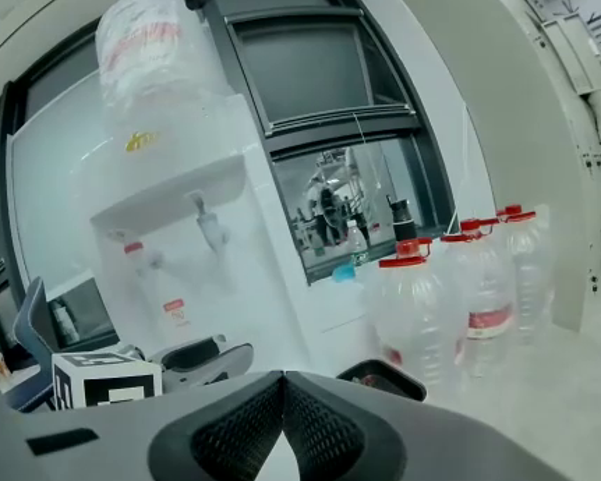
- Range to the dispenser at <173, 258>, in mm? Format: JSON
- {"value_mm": 281}
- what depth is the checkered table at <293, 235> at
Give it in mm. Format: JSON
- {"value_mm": null}
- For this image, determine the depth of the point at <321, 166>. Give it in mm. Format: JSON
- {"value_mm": 1253}
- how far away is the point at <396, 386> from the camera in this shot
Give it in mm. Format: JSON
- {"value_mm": 478}
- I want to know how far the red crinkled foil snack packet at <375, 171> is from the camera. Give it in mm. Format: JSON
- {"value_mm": null}
